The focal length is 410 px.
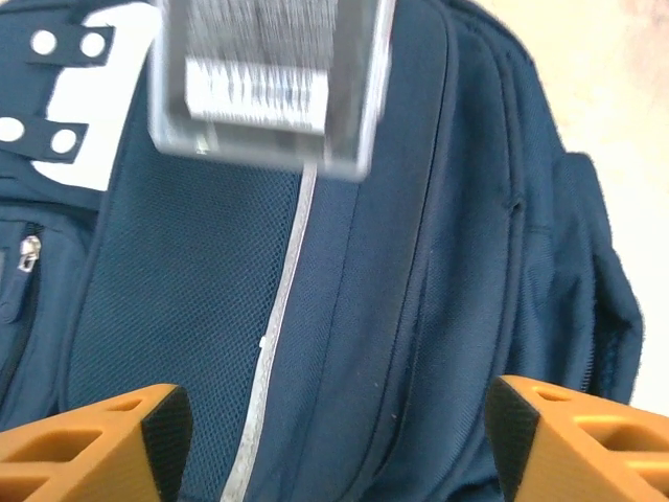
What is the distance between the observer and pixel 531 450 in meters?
0.073

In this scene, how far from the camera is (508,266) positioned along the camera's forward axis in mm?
146

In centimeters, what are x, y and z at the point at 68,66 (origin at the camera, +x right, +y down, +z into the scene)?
(-15.6, -10.8, 23.9)

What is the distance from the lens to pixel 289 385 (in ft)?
0.488

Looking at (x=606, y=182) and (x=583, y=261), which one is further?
(x=606, y=182)

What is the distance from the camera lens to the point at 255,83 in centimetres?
9.4

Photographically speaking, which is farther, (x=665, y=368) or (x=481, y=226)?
(x=665, y=368)

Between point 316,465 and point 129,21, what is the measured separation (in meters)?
0.254

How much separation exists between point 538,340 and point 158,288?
0.154 m

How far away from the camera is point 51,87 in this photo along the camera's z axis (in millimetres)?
240

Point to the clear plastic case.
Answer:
(261,89)

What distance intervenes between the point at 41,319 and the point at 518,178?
0.244 metres

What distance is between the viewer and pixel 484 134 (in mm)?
164

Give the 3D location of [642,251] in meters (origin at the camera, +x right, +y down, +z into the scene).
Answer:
(0.180, 0.002, 0.232)

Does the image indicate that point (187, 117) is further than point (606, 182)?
No

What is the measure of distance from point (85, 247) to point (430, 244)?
6.92 inches

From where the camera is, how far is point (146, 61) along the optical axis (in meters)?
0.224

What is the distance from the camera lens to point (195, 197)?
0.182 meters
